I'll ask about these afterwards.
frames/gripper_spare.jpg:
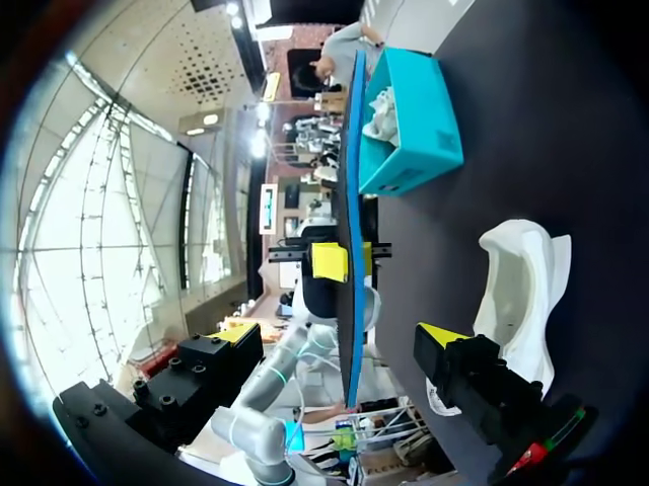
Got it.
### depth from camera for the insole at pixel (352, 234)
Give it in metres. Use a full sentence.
Along the camera's viewing axis, the insole at pixel (352, 234) is 0.11 m out.

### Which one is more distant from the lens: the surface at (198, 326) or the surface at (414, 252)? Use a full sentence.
For the surface at (198, 326) versus the surface at (414, 252), the deeper object is the surface at (198, 326).

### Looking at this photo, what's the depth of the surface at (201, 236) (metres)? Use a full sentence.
In this image, the depth of the surface at (201, 236) is roughly 5.53 m.

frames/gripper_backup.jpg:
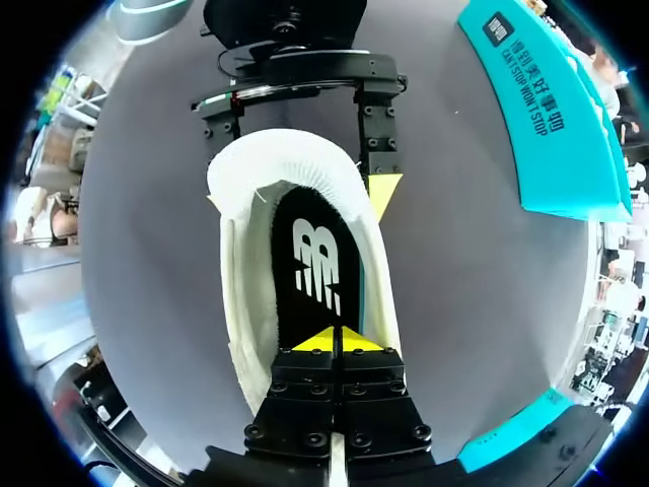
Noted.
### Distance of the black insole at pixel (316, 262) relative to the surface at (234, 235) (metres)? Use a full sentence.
The distance of the surface at (234, 235) from the black insole at pixel (316, 262) is about 0.05 m.

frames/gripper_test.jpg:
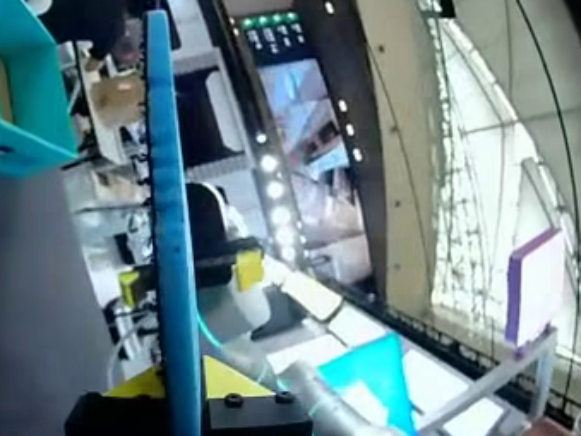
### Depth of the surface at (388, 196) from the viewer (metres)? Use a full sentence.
From the lens, the surface at (388, 196) is about 5.93 m away.

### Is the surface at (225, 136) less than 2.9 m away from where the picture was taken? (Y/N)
N

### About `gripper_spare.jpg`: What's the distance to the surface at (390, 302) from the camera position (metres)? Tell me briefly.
The camera depth at the surface at (390, 302) is 0.77 m.

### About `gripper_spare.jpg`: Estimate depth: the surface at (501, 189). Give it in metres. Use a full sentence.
Relative to the camera, the surface at (501, 189) sits at a depth of 0.25 m.

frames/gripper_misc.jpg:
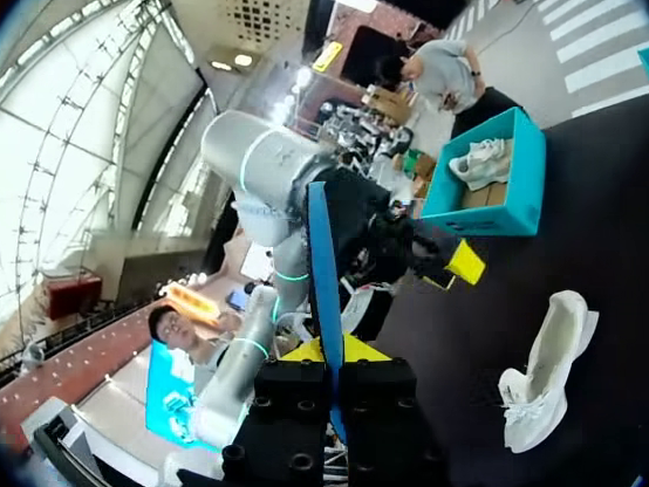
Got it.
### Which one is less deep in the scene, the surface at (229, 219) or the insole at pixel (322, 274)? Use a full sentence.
Of the surface at (229, 219) and the insole at pixel (322, 274), the camera is closer to the insole at pixel (322, 274).

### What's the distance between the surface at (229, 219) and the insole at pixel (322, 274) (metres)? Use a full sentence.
The straight-line distance between the surface at (229, 219) and the insole at pixel (322, 274) is 7.39 m.

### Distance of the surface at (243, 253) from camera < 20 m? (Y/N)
Y

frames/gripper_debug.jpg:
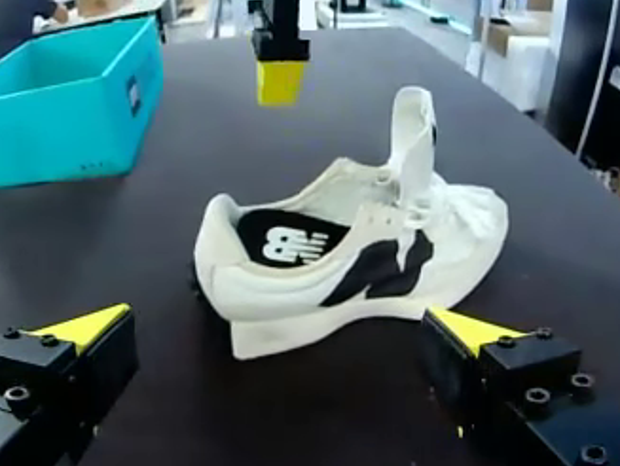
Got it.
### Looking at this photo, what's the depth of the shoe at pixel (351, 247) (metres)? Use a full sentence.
From the look of it, the shoe at pixel (351, 247) is 0.27 m from the camera.

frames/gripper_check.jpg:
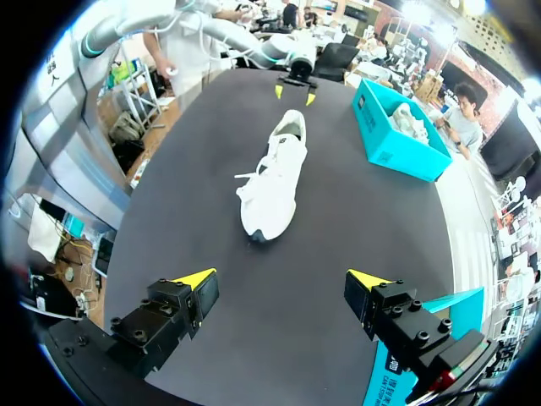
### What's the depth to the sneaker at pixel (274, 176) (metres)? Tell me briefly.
The sneaker at pixel (274, 176) sits 0.31 m from the camera.

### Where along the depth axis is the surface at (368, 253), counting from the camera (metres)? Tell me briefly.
The surface at (368, 253) sits 0.35 m from the camera.

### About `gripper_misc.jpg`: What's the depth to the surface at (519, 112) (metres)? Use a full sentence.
Looking through the camera, the surface at (519, 112) is about 0.40 m away.

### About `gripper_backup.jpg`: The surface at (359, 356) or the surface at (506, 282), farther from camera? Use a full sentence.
Between the surface at (359, 356) and the surface at (506, 282), the more distant from the lens is the surface at (506, 282).

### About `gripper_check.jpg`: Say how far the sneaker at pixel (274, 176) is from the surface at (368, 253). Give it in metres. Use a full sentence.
As the crow flies, the sneaker at pixel (274, 176) to the surface at (368, 253) is 0.26 m.

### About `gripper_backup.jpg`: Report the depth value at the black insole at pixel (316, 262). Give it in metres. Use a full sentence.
Seen from the camera, the black insole at pixel (316, 262) lies at a depth of 0.12 m.

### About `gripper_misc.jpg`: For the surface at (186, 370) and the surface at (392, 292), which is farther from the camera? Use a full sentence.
Of the surface at (186, 370) and the surface at (392, 292), the one sitting further away is the surface at (392, 292).

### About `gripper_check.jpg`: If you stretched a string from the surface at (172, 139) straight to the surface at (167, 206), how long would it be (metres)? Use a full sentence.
The distance of the surface at (172, 139) from the surface at (167, 206) is about 0.24 m.

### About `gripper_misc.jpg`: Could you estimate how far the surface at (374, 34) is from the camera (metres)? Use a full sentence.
In camera coordinates, the surface at (374, 34) has a depth of 4.33 m.

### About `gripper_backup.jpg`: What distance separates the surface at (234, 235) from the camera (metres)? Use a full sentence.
The image puts the surface at (234, 235) at a depth of 0.08 m.

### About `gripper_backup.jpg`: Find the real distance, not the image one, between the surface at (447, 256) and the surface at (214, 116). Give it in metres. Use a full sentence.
The straight-line distance between the surface at (447, 256) and the surface at (214, 116) is 0.21 m.

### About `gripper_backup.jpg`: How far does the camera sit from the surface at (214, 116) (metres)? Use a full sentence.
The surface at (214, 116) appears at a camera distance of 0.09 m.

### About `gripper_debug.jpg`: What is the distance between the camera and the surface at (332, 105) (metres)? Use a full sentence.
The range from the camera to the surface at (332, 105) is 0.64 m.

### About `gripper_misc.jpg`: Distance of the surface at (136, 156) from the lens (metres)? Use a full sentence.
The camera is separated from the surface at (136, 156) by 3.75 m.

